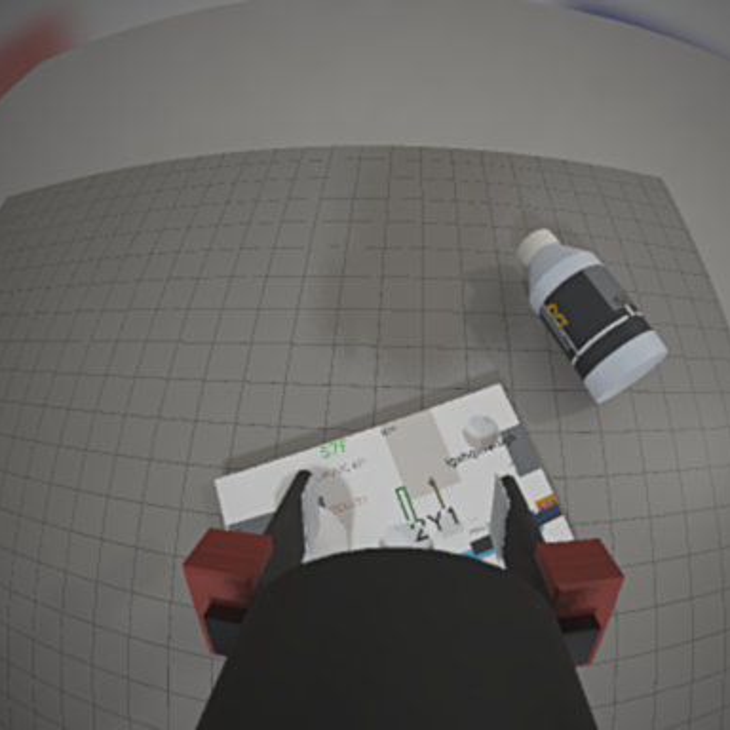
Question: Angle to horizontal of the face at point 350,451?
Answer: roughly 0°

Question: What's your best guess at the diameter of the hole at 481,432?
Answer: roughly 0.022 m

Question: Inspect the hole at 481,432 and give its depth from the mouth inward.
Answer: roughly 0.009 m

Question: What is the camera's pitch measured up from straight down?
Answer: roughly 28°

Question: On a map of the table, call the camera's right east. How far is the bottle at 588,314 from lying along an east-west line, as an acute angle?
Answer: roughly 67°

